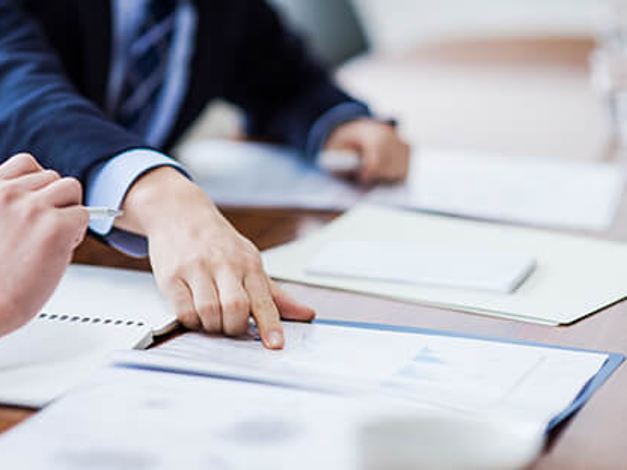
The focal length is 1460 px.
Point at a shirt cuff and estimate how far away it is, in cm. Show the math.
Location: (118, 189)
Endpoints: (109, 243), (137, 148)
Span in the image = sqrt((137 - 109)^2 + (243 - 148)^2) = 99 px
Actual span: about 8.4 cm
Distance from the camera = focal length * actual span / span in the image = 1460 * 8.4 / 99 = 123.9 cm
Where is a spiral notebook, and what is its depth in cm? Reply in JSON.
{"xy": [64, 338], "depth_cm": 109.7}
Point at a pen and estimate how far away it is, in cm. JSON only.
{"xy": [91, 210], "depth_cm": 112.3}
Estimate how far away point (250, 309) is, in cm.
111.3
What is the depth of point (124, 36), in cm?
160.2
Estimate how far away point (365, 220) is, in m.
1.467
